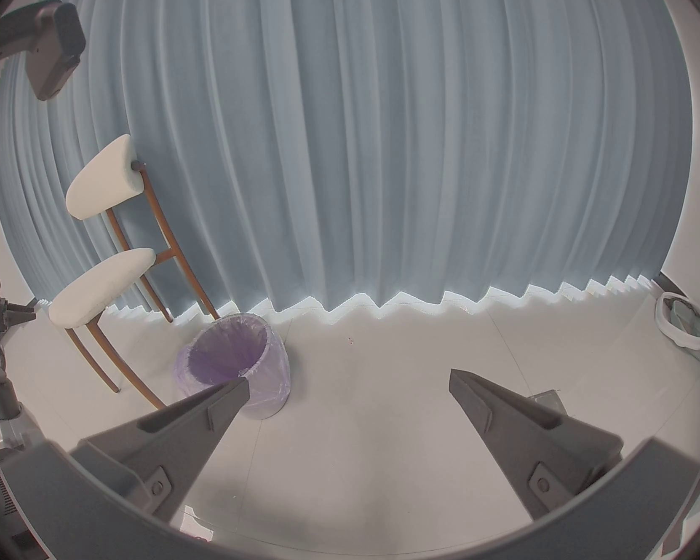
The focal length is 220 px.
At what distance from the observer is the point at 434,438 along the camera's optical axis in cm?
46.4

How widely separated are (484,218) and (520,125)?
1.030 ft

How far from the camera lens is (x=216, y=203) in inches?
25.75

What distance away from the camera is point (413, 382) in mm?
607

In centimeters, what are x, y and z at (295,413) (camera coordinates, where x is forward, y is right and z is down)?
(55.9, -15.7, 38.2)

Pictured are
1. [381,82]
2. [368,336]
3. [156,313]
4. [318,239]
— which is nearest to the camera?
[381,82]

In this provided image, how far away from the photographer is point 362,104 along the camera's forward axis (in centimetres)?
48.1

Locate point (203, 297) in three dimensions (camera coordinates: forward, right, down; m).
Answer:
(0.809, -0.612, 0.077)

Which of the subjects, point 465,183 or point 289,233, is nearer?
point 465,183

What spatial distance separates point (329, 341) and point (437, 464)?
0.51m

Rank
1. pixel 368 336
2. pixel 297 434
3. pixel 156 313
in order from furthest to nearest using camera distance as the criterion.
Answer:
pixel 156 313 > pixel 368 336 > pixel 297 434

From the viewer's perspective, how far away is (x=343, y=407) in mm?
567

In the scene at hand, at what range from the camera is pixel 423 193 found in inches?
24.54

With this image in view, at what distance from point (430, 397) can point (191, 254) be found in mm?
1014

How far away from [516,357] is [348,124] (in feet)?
2.99

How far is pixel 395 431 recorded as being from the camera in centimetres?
49.5

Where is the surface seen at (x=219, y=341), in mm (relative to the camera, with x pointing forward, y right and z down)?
(544, -365, 173)

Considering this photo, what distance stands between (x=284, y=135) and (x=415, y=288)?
2.323 feet

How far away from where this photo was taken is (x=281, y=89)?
44.3 cm

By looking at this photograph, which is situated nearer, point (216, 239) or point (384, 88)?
point (384, 88)

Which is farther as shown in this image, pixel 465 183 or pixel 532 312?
pixel 532 312

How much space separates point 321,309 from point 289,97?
0.77 metres

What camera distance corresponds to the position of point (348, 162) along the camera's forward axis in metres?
0.60
